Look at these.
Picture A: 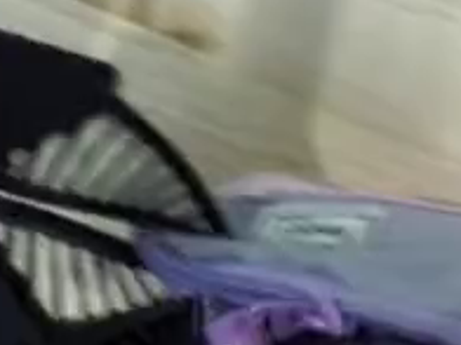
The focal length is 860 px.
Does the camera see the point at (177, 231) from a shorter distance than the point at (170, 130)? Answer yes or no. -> Yes
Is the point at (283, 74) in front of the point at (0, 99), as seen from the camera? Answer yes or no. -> No
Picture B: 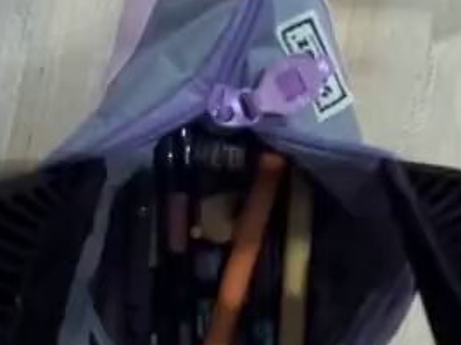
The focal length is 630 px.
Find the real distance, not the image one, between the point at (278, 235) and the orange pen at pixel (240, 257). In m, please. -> ~0.016 metres
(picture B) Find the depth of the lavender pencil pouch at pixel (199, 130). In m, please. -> ~0.211 metres
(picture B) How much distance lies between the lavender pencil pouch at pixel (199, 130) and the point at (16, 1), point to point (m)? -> ~0.106 metres
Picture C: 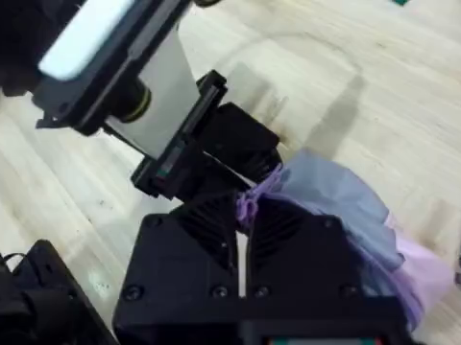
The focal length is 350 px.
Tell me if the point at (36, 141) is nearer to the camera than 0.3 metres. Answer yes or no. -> No
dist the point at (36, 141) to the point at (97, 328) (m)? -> ~0.296 metres
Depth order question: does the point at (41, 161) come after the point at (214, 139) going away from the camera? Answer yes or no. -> Yes
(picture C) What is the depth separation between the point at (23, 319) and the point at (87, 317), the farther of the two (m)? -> ~0.075 metres
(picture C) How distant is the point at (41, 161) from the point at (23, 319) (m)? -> ~0.254 metres
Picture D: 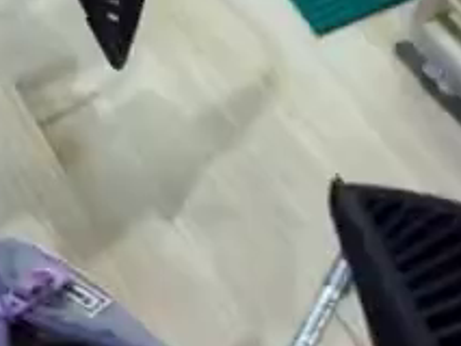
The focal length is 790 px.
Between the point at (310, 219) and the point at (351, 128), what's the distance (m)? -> ~0.070 metres
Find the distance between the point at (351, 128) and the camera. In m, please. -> ~0.510 metres
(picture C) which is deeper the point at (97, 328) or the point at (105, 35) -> The point at (97, 328)
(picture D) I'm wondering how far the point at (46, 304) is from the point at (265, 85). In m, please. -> ~0.227 metres
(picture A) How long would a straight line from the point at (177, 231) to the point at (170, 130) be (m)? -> ~0.104 metres
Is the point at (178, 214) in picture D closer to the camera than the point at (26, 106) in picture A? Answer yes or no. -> No
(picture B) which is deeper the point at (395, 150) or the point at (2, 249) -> The point at (395, 150)
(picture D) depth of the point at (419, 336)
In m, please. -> ~0.119 metres
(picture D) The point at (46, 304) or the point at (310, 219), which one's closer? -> The point at (46, 304)
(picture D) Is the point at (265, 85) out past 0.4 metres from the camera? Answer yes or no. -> Yes
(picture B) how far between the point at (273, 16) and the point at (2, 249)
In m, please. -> ~0.105 metres
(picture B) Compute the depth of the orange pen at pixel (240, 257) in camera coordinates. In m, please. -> ~0.223 metres
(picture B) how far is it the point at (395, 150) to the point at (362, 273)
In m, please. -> ~0.100 metres
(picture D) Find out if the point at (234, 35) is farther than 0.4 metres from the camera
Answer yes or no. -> Yes
